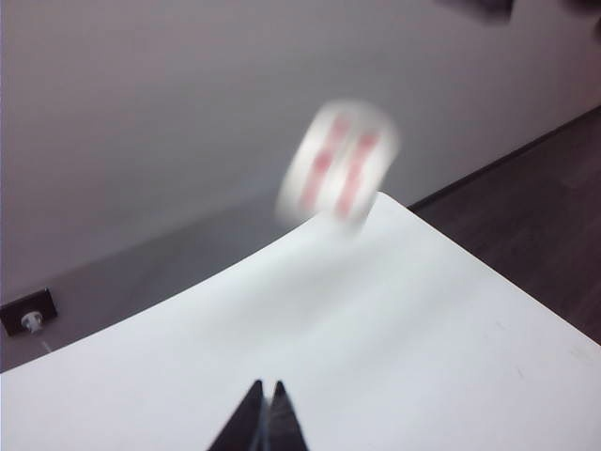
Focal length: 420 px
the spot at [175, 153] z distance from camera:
802 mm
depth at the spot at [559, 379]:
501 mm
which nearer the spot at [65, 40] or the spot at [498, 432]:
The spot at [498, 432]
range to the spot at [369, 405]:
445 mm
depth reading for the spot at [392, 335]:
515 mm
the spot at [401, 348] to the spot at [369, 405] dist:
86 mm
